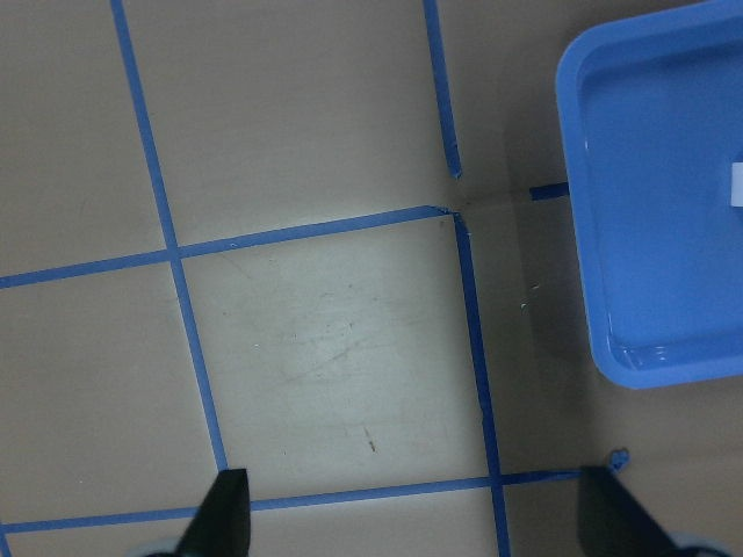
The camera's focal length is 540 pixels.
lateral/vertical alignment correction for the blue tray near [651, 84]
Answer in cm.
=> Move 19.0 cm right and 17.5 cm up to align with the blue tray.
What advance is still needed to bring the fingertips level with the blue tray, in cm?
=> Around 26.0 cm to go.
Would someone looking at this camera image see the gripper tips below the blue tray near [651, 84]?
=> Yes.
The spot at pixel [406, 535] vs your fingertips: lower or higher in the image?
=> The spot at pixel [406, 535] is lower in the image.
